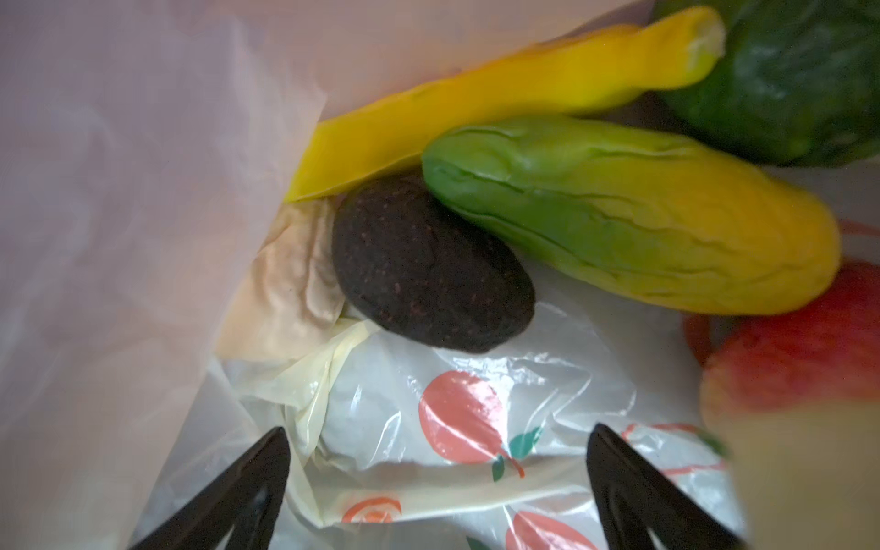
From the camera's perspective, does the hand sit right or left of the yellow-green mango near (643, 214)?

left

In terms of the image's left and right, which way does the banana near (500, 100) go to reach the red apple near (785, 356)?

right

To bring the yellow-green mango near (643, 214) to the dark avocado near (429, 272), is the motion to the right or to the left in the image?

left

Vertically in the frame, which direction is the dark avocado near (429, 272) from the banana near (500, 100): down or up?

down

